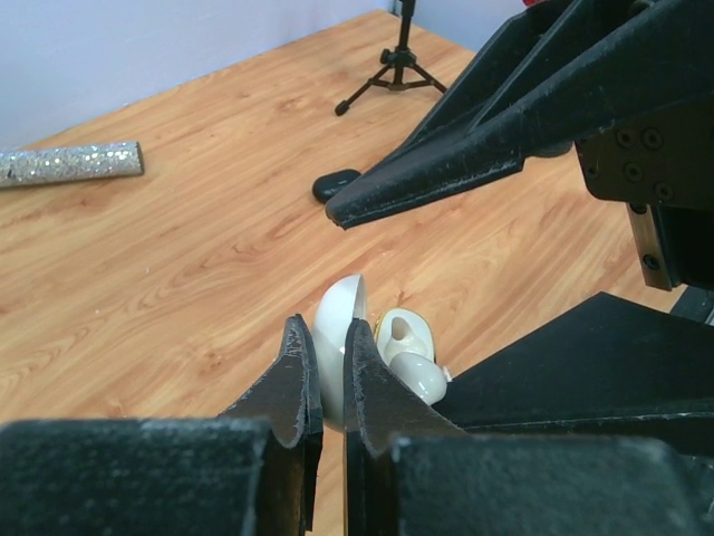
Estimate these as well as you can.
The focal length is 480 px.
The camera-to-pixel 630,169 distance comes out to 5.3 inches.
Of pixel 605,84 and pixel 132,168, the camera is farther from pixel 132,168.
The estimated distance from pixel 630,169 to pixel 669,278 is 1.6 inches.
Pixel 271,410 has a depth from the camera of 3.1 inches.
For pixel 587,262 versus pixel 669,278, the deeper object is pixel 587,262.
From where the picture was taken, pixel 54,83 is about 23.5 inches away.
